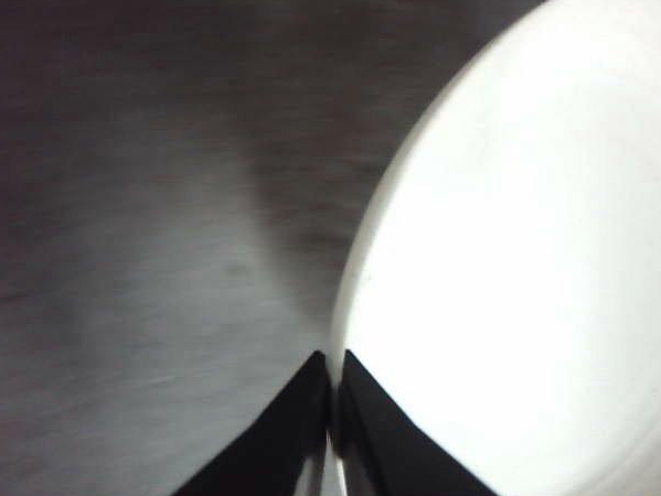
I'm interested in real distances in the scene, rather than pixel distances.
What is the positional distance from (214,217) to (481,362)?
10.8cm

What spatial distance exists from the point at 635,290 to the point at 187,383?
0.582 feet

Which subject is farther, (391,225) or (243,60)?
(243,60)

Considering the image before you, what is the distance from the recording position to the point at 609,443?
20.6 centimetres

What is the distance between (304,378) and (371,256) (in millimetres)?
42

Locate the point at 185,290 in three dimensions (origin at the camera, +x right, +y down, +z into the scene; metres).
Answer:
(-0.054, 0.016, 0.188)

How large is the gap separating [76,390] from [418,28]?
0.615 feet

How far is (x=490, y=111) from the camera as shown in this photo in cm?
14.6

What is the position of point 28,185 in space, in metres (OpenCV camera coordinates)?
(-0.095, -0.020, 0.158)

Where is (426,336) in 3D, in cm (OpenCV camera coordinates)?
(3.1, 2.8, 15.9)

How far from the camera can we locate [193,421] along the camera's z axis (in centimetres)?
20.2

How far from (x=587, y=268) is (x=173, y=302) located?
0.497ft

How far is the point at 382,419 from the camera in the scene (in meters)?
0.088

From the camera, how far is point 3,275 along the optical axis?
0.162 m

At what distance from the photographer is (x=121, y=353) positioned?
18.4 centimetres

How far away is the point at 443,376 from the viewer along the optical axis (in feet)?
0.542

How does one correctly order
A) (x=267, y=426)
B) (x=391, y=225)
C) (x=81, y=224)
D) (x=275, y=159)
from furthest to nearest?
(x=275, y=159), (x=81, y=224), (x=391, y=225), (x=267, y=426)

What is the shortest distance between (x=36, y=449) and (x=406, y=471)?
16.2 cm

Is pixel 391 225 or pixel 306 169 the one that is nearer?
pixel 391 225

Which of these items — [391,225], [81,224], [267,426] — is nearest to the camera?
[267,426]

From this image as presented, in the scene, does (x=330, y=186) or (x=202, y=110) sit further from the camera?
(x=330, y=186)

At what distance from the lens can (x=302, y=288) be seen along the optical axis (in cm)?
20.7

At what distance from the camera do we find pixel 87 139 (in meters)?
0.162
